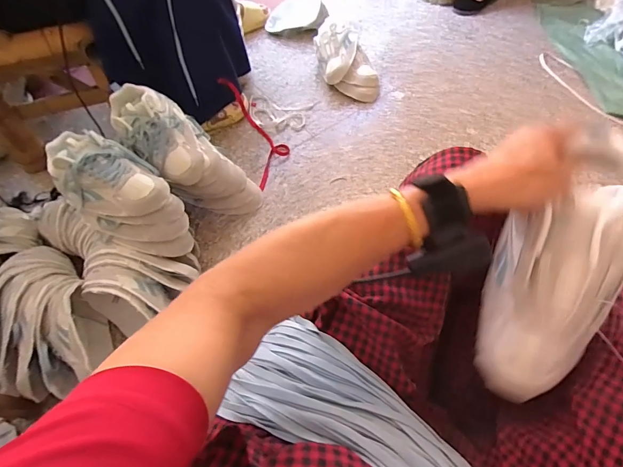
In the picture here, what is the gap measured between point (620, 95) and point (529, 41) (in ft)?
1.177

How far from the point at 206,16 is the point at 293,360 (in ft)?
2.804

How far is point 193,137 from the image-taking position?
825mm

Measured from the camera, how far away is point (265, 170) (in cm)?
102.0

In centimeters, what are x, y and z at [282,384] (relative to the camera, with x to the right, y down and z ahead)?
(-2.6, 14.0, 34.6)

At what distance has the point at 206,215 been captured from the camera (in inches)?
36.89

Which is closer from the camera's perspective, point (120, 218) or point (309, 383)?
point (309, 383)

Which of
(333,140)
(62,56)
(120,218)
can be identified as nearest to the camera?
(120,218)

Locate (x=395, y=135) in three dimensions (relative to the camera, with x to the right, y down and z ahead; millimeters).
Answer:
(244, -280, 1053)

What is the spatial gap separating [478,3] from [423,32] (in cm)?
26.3

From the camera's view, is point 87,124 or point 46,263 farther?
point 87,124

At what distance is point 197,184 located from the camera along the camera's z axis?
828mm

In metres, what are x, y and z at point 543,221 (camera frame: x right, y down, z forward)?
(0.203, -0.010, 0.314)

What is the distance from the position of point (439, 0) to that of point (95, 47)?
3.915 ft

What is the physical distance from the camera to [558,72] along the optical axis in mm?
1169

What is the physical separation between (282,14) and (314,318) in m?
1.252

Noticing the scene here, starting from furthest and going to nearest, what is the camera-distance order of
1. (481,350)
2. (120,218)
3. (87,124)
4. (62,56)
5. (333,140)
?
(87,124) → (333,140) → (62,56) → (120,218) → (481,350)

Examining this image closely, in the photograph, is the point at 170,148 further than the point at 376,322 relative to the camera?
Yes

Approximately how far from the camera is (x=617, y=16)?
45.10 inches

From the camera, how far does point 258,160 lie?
3.404 ft

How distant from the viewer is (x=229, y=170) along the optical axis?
33.82 inches

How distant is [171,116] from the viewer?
2.566 ft

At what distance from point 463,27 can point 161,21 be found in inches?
40.43
